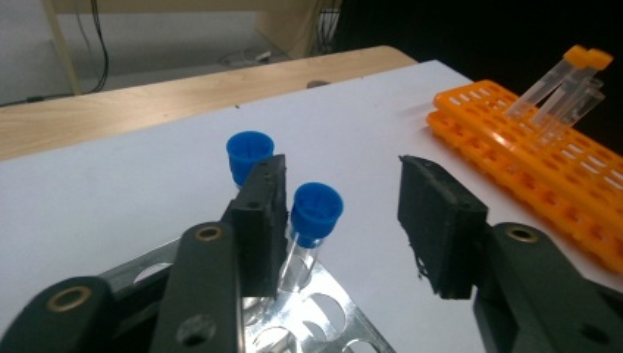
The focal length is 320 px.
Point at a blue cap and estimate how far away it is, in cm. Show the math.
Pixel: (319, 205)
Endpoints: (298, 242), (326, 186)
Apparent size = sqrt((326 - 298)**2 + (242 - 186)**2) = 63 px
Real size ~ 1.8 cm
Depth = focal length * real size / apparent size = 320 * 1.8 / 63 = 9.1 cm
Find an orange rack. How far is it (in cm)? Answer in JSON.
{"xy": [562, 175], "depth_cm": 28.9}
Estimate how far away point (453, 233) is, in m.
0.075
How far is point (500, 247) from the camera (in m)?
0.065
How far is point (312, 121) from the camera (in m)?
0.351
